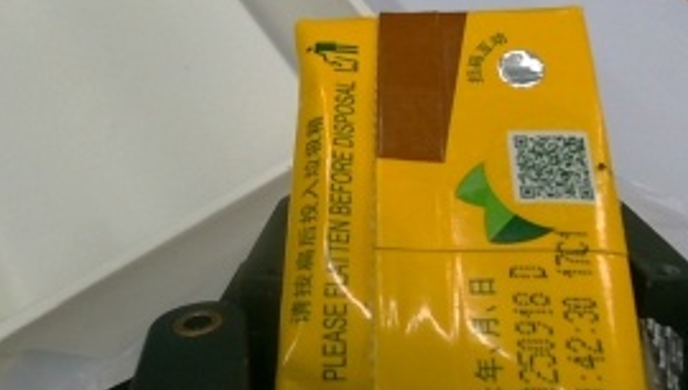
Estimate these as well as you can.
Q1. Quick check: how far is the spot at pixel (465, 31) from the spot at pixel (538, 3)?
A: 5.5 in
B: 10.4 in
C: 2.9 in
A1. B: 10.4 in

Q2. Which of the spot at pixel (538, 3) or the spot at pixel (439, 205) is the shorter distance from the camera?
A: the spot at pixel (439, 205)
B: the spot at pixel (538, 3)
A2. A: the spot at pixel (439, 205)

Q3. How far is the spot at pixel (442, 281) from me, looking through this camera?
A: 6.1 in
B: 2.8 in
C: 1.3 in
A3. B: 2.8 in

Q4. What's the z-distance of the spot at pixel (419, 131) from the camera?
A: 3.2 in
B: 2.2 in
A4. A: 3.2 in

